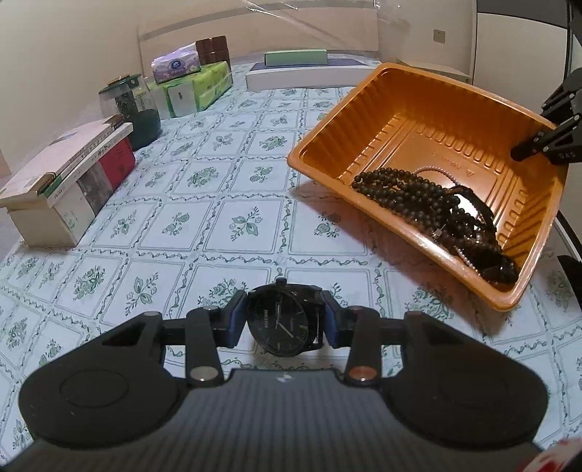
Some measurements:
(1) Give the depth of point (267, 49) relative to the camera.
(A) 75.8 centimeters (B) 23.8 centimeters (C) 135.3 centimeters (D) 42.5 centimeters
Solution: (C) 135.3 centimeters
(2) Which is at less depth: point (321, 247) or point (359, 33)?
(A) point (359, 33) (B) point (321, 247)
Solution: (B) point (321, 247)
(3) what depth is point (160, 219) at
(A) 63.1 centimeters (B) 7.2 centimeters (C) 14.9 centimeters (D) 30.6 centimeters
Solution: (D) 30.6 centimeters
